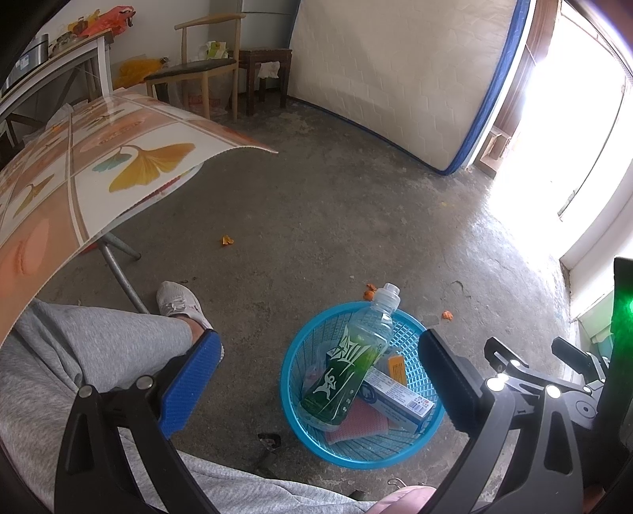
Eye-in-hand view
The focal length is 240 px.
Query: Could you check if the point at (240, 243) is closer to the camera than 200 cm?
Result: yes
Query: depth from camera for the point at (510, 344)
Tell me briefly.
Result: Estimated at 59.7 cm.
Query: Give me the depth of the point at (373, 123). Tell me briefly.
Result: It's 124.6 cm away.
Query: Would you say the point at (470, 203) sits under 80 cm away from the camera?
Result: no
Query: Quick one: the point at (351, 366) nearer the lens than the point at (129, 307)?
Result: yes
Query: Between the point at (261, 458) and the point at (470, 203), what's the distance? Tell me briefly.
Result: That's roughly 133.1 cm.
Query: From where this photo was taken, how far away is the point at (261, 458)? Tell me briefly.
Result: That's 37.5 cm.
